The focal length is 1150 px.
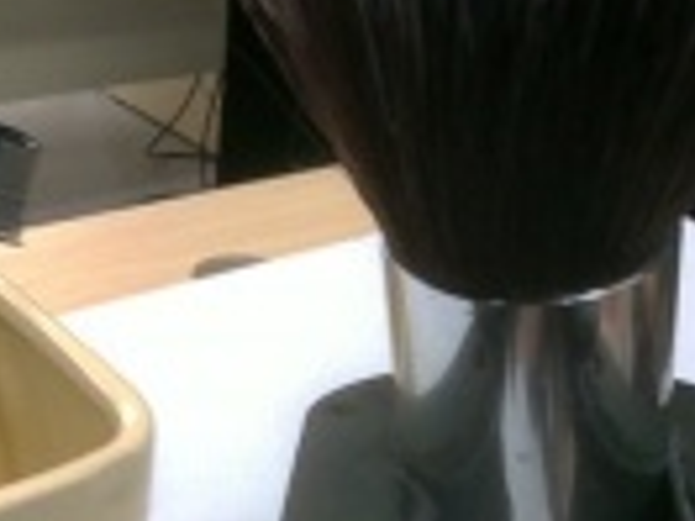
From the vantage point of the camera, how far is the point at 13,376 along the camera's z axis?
24.5 cm

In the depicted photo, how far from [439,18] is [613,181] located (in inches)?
0.59

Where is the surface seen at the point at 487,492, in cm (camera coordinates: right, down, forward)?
(1.0, 1.7, 8.1)

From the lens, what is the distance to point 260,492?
368 mm

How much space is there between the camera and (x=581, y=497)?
81mm

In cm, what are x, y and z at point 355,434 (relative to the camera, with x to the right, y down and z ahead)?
(0.1, 1.5, 9.5)

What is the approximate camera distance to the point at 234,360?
0.43m

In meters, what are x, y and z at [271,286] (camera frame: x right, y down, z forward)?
(-0.032, 0.012, 0.489)

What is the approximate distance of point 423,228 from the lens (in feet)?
0.24

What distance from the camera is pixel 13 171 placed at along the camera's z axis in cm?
24.8

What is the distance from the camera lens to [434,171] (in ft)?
0.23

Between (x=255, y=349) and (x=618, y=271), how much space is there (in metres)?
0.37

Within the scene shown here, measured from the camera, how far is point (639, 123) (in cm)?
6.9

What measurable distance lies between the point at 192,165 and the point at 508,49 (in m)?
2.12

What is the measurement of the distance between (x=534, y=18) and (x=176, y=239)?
0.50 m

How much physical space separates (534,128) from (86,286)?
1.483ft

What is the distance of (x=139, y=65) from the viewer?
1888mm

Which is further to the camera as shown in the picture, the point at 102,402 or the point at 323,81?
the point at 102,402
